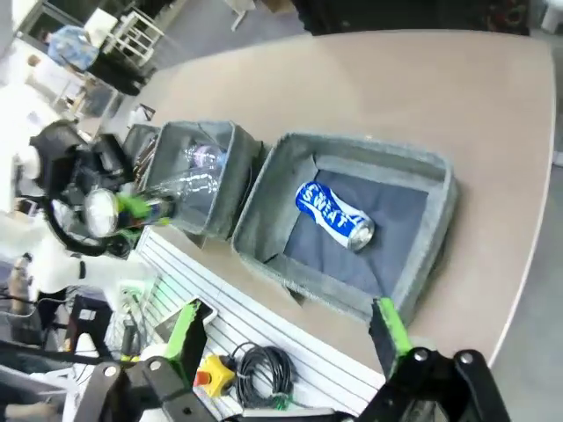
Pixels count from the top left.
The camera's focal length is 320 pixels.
Grasp planning: width of the blue can at (334, 214)?
4.9 cm
Between the blue can at (334, 214) and the silver-topped can at (101, 212), what's closest to the camera?
The silver-topped can
Please tell me how long the blue can at (334, 214) is.
13.6 cm
what's the real distance the silver-topped can at (101, 212) to the blue can at (334, 214)
30.2 cm
